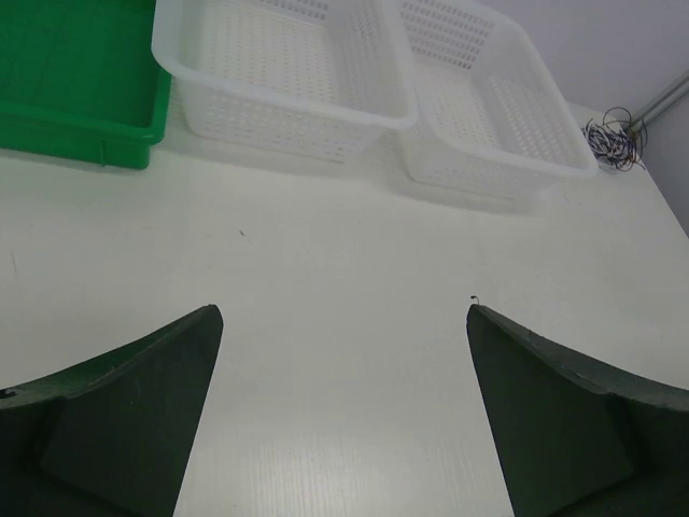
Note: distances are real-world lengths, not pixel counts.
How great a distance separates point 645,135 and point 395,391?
0.919 metres

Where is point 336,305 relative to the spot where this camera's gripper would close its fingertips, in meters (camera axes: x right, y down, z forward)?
(-0.008, 0.022, 0.267)

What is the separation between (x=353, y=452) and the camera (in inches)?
13.88

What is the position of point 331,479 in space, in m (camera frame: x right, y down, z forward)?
(-0.013, 0.171, 0.336)

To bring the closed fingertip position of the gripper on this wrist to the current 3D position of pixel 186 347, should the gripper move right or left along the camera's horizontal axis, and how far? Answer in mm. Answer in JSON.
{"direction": "left", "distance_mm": 43}

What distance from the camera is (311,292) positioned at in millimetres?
413

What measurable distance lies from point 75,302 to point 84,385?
30.1cm

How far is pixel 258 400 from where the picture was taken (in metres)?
0.345

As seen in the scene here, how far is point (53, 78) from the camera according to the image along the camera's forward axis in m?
0.423

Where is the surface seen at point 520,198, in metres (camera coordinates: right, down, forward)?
(0.256, -0.098, 0.619)

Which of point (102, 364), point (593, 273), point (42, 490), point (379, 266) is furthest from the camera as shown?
point (593, 273)

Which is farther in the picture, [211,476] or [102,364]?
[211,476]

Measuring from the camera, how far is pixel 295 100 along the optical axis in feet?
1.252

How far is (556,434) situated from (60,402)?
93 mm

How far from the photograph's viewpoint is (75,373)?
8.6cm

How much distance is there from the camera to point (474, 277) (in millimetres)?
505

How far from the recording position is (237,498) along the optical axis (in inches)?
12.05

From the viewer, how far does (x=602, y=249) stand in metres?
0.637

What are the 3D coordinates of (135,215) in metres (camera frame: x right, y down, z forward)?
(-0.194, -0.045, 0.384)

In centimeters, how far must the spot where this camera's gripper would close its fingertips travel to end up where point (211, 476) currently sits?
23.1

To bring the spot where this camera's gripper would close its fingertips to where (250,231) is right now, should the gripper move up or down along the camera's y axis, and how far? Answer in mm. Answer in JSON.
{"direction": "up", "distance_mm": 51}

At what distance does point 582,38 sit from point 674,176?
360 millimetres

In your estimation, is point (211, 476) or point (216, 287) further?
point (216, 287)

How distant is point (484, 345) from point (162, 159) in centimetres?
39.5

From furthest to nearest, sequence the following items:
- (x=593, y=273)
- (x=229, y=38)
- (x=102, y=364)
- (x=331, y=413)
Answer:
(x=593, y=273) > (x=229, y=38) > (x=331, y=413) > (x=102, y=364)

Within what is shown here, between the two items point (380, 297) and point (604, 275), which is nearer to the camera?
point (380, 297)

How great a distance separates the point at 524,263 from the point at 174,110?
0.464 metres
